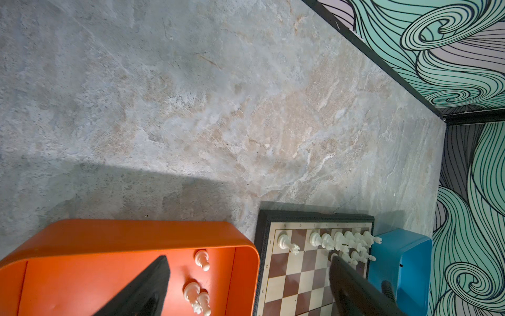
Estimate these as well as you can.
Is the orange tray at [64, 273] rightward of where the gripper currently is?
A. No B. Yes
Answer:
A
Which one is the hand closer to, the bare brown square at [292, 282] or the white pawn at [284, 244]?
A. the bare brown square B. the white pawn
Answer:
B
How far is the orange tray at [64, 273] displaced vertically from the end effector's aim, in the end effector frame?
A. up by 58 millimetres B. down by 58 millimetres
Answer:
B
Forward gap along the tool axis between gripper tips and the orange tray at [64, 273]?
A. 35 millimetres B. 25 millimetres
Answer:
A
